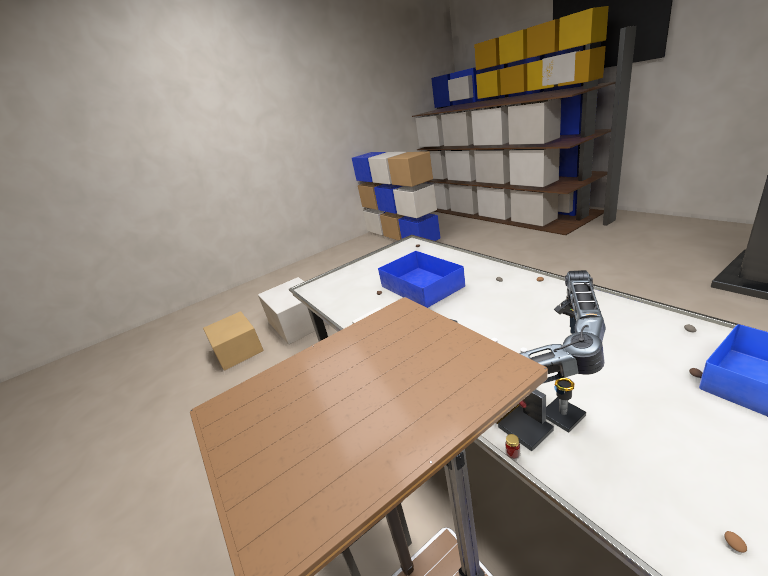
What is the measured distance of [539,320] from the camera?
7.713 ft

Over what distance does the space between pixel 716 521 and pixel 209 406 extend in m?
1.667

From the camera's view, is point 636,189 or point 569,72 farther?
point 636,189

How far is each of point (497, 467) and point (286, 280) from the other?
426.4 centimetres

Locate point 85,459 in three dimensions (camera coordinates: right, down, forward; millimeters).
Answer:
(-2560, 1471, 3124)

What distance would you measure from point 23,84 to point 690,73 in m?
7.665

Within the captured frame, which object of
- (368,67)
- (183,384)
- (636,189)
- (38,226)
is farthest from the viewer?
(368,67)

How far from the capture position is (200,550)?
224.9cm

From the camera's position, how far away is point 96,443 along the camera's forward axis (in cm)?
327.4

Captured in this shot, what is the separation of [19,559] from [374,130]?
6.572m

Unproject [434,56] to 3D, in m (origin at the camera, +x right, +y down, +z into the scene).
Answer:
(0.939, -4.306, 6.776)

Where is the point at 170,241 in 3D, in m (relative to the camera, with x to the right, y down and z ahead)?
(-3.049, -0.664, 5.203)

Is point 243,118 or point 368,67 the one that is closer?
point 243,118

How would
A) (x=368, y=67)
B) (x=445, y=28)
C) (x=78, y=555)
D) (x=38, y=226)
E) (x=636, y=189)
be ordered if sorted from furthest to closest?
(x=445, y=28) > (x=368, y=67) > (x=636, y=189) > (x=38, y=226) > (x=78, y=555)

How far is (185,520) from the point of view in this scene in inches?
96.29

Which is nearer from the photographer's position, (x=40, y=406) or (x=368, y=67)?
(x=40, y=406)

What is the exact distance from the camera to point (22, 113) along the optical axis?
159.01 inches

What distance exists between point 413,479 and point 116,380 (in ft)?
15.293

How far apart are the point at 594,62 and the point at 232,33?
4766 mm

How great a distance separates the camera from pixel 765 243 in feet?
10.616

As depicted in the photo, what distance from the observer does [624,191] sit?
5.533 meters

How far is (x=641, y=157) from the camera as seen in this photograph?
203.61 inches

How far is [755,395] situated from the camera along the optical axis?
150.2 cm
